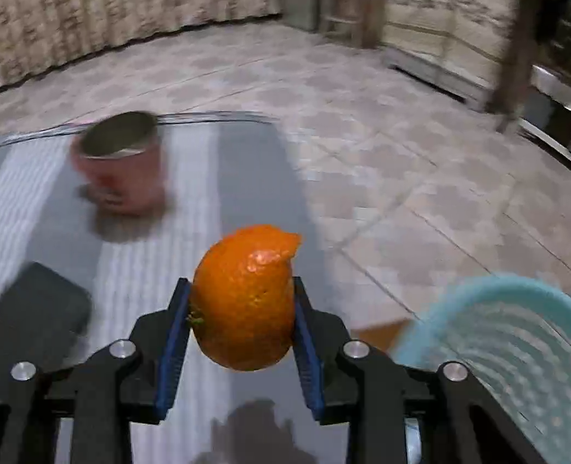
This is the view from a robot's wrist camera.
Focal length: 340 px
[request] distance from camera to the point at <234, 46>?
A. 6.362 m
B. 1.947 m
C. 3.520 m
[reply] B
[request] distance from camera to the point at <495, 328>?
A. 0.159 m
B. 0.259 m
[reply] B
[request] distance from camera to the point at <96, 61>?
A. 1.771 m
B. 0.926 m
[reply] A
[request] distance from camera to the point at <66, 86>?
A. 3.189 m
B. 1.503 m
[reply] B
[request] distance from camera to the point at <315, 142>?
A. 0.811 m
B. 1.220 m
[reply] B
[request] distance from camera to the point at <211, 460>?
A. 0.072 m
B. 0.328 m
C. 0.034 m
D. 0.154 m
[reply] D
